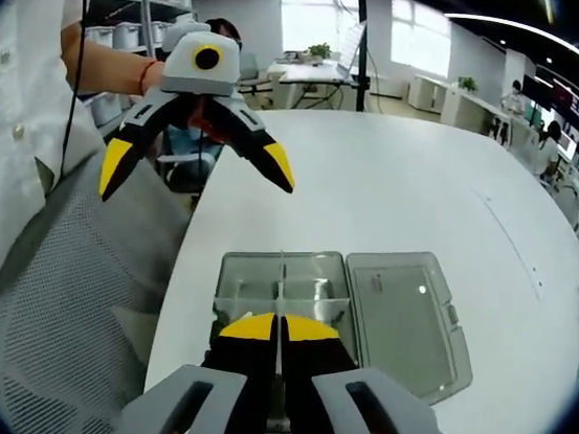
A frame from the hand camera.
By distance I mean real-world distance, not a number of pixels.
How far is the point at 435,330 from the point at 452,149? Round it. Use a full sentence. -> The segment joining the point at 435,330 and the point at 452,149 has a length of 60 cm.
the depth at the point at 435,330? Round it. Use a full sentence. -> From where the picture was taken, the point at 435,330 is about 16 cm away.
Check whether the point at 265,191 lies at a greater depth than the point at 452,149. Write 1 for yes and 0 for no. -> 0
Pick the nearer of the point at 150,369 and the point at 408,112. Use a full sentence. -> Comparing the point at 150,369 with the point at 408,112, the nearer to the camera is the point at 150,369.
What is the depth value of the point at 289,208? Round it. Use a full sentence. -> The point at 289,208 sits 32 cm from the camera.
Find the distance between the point at 151,51 and the camera. Round it. Use a full sentence. -> Relative to the camera, the point at 151,51 sits at a depth of 125 cm.
